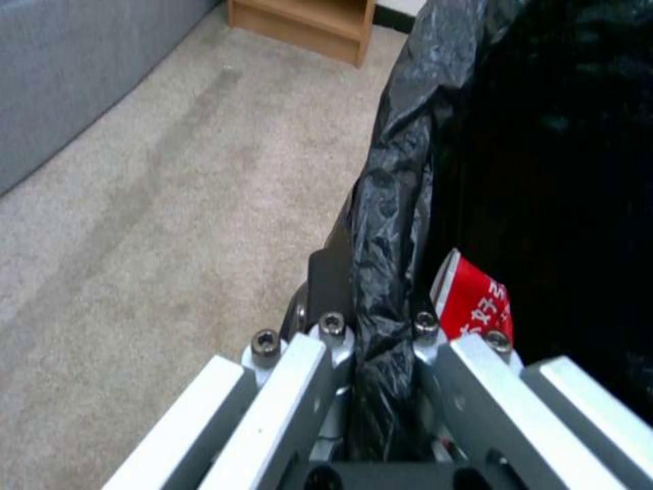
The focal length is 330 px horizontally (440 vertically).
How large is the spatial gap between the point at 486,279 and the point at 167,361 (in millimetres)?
354

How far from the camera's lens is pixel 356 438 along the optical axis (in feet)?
0.307

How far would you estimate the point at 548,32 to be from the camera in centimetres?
15.7

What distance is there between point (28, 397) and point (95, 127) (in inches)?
15.81

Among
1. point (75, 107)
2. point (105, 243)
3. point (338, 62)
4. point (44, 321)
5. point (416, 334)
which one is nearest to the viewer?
point (416, 334)

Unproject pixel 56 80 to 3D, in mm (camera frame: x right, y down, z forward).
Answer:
(-427, -196, 521)

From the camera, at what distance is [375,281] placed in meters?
0.099

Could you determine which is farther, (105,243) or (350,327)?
(105,243)

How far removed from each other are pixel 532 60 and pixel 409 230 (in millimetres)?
120

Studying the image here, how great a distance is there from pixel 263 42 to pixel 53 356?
2.517ft

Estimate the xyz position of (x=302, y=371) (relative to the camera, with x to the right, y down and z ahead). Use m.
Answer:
(-0.006, 0.023, 0.080)

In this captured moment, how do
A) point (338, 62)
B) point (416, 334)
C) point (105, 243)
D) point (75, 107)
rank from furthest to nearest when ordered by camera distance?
point (338, 62)
point (75, 107)
point (105, 243)
point (416, 334)

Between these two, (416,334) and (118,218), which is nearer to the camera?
(416,334)

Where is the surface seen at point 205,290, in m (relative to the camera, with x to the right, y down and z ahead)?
(-0.167, 0.046, 0.461)

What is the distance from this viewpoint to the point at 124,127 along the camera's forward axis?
0.623 m

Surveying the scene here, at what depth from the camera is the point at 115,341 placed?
399mm

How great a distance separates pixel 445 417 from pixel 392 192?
0.051 metres

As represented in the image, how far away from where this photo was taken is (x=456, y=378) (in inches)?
3.22

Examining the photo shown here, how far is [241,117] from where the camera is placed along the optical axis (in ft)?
2.318

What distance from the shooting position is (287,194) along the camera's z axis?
597mm

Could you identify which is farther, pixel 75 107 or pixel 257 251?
pixel 75 107

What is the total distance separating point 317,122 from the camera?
74.3cm

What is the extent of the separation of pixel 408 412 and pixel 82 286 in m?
0.483
